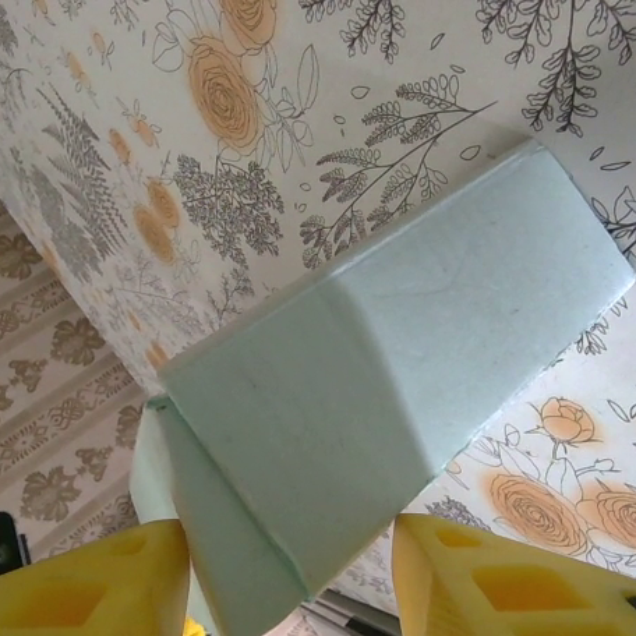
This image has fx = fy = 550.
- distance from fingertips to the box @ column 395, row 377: 3.4 cm
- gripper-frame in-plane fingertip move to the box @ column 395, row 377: 1.9 cm to the right, 2.3 cm up
